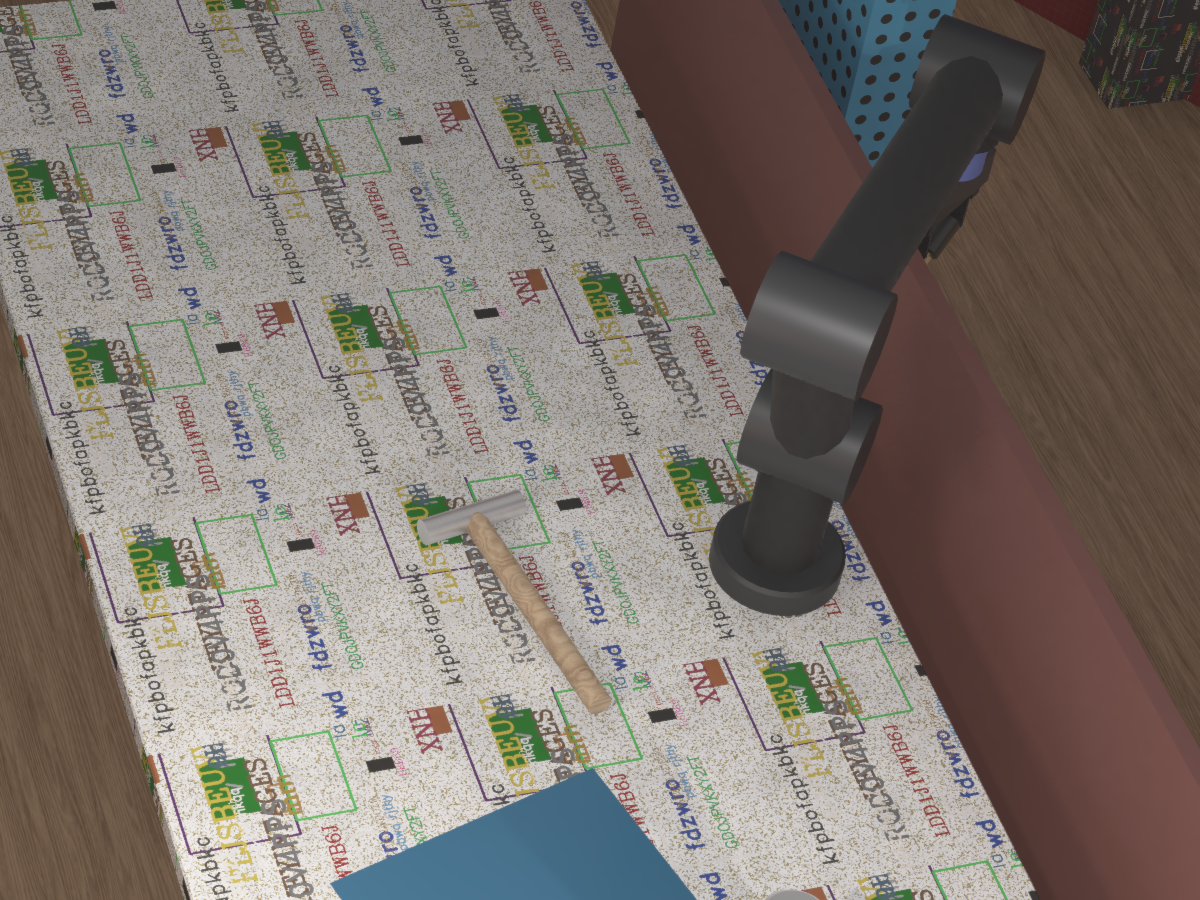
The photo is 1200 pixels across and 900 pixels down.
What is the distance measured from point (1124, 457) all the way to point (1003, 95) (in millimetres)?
1379

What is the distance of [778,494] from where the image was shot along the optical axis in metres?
3.318

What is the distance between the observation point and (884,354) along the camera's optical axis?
3.590 meters

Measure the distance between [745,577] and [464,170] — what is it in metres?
0.672

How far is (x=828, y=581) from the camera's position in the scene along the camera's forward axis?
11.128ft

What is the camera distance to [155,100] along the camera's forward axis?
12.480 feet

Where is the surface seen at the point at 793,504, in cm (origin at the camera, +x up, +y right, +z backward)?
(-5.3, 18.8, -331.9)

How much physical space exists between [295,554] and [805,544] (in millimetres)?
502

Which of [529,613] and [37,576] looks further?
[37,576]

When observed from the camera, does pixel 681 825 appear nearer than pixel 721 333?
Yes

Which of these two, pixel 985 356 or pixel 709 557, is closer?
pixel 709 557

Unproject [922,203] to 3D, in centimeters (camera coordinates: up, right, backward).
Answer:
(23.3, 30.5, -323.6)

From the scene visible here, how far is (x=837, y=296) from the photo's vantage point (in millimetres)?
3024

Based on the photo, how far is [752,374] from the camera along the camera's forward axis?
3.634 metres

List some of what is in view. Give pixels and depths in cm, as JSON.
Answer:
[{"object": "hammer", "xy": [517, 584], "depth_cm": 334.5}]

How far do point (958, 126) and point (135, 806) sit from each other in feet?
4.562

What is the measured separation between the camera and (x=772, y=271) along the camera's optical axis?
3035 millimetres

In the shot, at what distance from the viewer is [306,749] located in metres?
3.195
